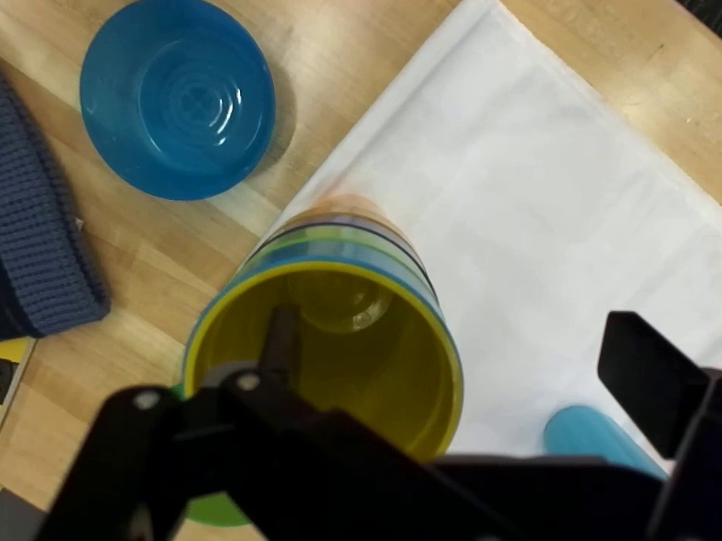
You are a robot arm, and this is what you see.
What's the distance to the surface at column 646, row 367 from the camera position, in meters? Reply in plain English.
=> I'd estimate 0.138 meters.
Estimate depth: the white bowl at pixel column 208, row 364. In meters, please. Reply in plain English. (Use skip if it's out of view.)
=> skip
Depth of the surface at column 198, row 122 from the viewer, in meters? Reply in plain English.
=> That's 0.382 meters.
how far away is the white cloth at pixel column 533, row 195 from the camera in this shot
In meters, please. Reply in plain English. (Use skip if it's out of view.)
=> The camera is 0.388 meters from the white cloth at pixel column 533, row 195.
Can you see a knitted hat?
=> Yep.
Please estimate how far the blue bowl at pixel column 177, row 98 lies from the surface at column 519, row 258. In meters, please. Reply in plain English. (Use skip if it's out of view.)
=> Straight line: 0.266 meters.
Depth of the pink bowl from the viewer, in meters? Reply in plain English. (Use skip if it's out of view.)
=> skip
